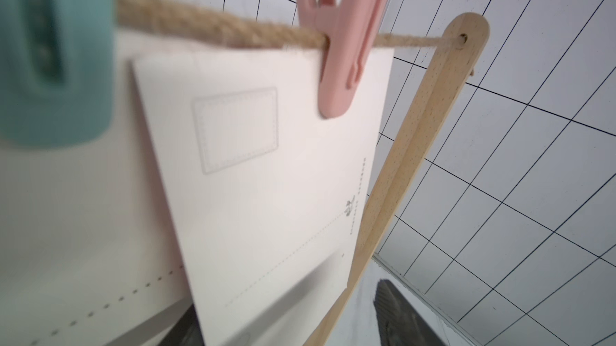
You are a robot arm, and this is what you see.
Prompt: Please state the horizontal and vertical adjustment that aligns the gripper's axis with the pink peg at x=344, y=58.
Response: right by 14 millimeters, up by 82 millimeters

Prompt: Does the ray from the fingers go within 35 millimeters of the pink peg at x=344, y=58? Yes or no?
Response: no

